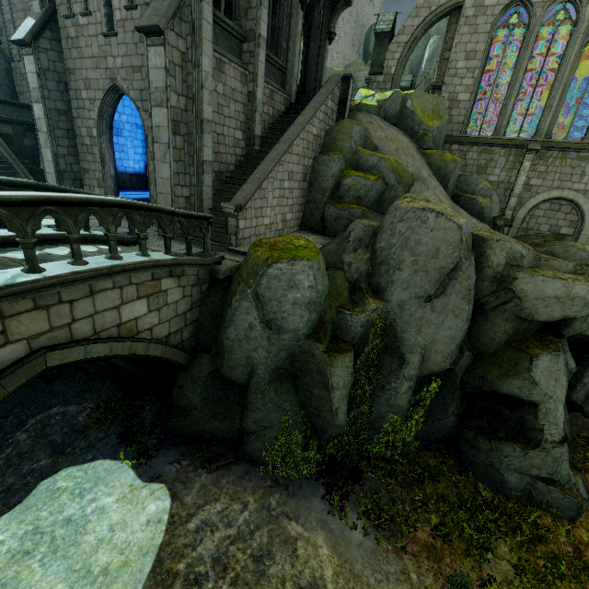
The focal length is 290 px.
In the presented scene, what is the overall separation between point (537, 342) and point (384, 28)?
2127 cm

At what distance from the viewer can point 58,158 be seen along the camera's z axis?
12.4 metres

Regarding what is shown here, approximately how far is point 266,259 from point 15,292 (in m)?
4.76

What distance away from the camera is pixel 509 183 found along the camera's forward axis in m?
18.8

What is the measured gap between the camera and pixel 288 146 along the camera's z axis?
11.3 m

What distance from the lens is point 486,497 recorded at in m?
8.49

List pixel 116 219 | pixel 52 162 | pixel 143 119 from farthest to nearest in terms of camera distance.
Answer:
pixel 52 162 > pixel 143 119 > pixel 116 219

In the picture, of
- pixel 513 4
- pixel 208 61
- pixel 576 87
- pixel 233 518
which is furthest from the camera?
pixel 576 87

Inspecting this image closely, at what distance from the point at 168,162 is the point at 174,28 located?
3.65 metres

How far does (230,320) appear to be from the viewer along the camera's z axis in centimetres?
772

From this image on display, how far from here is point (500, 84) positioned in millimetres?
44312

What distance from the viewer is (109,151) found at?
12.5 m

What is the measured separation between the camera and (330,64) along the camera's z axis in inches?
1631

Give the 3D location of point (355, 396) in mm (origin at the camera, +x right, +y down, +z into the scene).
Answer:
(1895, 3148, 9117)

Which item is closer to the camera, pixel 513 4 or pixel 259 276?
pixel 259 276

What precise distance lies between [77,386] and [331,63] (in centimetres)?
4875

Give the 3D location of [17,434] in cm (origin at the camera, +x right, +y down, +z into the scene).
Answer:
(-911, 462, 970)

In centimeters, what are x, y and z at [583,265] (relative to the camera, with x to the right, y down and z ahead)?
(920, -92, 939)

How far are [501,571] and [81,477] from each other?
1154 centimetres

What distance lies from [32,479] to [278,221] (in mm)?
11506

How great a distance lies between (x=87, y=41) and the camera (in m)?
11.0

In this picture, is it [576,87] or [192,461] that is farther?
[576,87]

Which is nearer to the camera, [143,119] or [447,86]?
[143,119]
